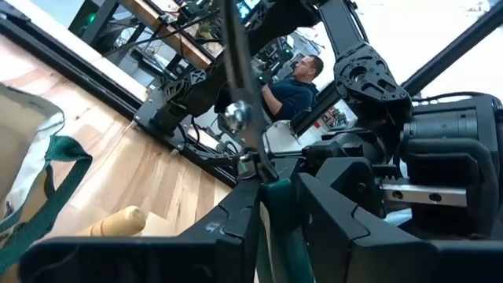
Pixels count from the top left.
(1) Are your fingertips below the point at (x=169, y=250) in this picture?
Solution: No.
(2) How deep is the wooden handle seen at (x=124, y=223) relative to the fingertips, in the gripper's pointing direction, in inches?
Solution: I'd say 1.2 inches.
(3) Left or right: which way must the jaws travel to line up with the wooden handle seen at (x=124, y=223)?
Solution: The answer is left.
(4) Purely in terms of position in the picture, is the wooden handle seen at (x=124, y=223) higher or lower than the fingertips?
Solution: The wooden handle seen at (x=124, y=223) is lower in the picture.
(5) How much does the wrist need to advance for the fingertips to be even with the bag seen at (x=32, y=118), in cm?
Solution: The bag seen at (x=32, y=118) is 12.4 centimetres ahead.
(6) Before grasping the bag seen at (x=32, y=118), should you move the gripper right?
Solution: no
